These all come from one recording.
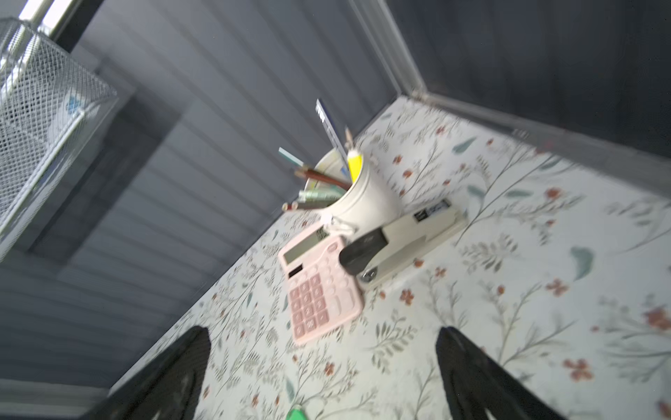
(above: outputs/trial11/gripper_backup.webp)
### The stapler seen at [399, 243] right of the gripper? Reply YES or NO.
YES

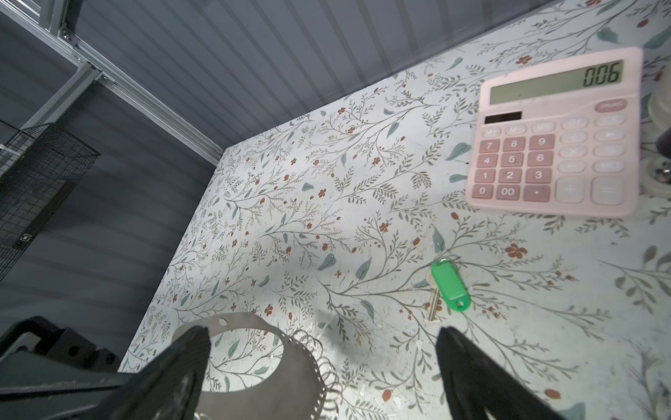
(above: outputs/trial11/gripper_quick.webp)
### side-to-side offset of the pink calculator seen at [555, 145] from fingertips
right by 8.9 in

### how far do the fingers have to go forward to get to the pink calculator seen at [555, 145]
approximately 6.3 in

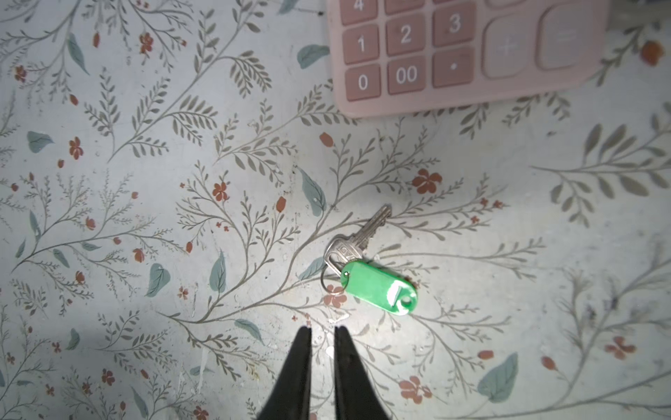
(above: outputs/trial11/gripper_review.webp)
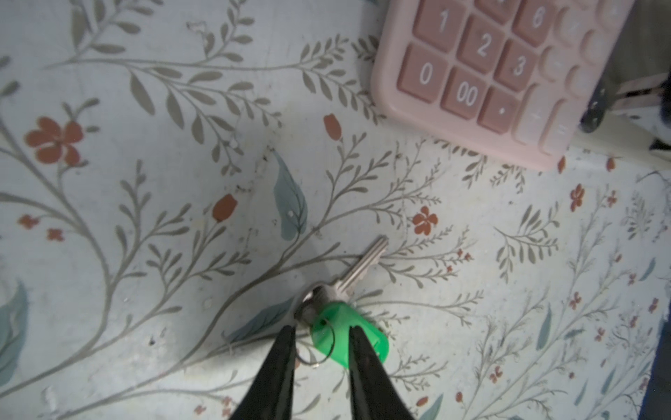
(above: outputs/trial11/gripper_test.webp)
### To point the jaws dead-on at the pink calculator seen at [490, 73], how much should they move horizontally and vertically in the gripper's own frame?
right by 2.8 in, up by 3.5 in

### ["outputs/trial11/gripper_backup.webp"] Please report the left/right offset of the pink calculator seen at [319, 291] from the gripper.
left by 0.1 in

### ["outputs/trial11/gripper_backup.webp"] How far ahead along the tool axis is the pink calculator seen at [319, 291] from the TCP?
approximately 7.4 in

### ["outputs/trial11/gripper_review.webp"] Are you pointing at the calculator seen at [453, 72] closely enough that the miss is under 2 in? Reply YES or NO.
NO

